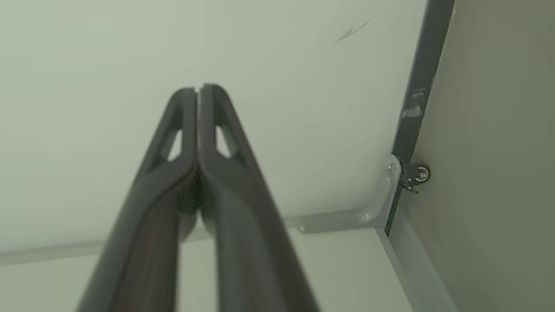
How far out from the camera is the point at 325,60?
32.30 inches

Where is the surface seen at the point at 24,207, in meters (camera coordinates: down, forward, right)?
(0.113, 0.903, -0.513)

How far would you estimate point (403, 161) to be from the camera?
99.5cm

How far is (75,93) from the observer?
29.20 inches

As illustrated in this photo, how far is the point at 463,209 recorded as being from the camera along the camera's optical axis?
2.949 feet

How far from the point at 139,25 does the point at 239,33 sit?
0.16m

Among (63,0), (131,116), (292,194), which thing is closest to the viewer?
(63,0)

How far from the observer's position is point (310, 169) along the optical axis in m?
1.01

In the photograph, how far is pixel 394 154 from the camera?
1.03 m

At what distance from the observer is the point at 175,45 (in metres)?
0.72

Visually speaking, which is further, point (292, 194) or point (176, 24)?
point (292, 194)

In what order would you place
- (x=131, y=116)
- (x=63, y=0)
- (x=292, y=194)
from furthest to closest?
(x=292, y=194)
(x=131, y=116)
(x=63, y=0)

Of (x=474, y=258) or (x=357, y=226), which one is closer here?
(x=474, y=258)

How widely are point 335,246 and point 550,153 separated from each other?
496mm

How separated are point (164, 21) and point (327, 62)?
0.963 feet

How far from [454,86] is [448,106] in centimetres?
4.3

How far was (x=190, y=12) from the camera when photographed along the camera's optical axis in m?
0.69

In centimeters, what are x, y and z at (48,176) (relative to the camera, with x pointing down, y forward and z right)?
(4.6, 86.0, -44.2)

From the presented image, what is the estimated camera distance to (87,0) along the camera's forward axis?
0.63 metres

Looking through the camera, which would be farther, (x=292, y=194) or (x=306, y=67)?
(x=292, y=194)

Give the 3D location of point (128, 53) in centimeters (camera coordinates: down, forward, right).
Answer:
(-16.4, 71.3, -23.6)

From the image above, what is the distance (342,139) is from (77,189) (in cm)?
53.9

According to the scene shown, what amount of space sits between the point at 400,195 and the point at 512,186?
36.2 cm
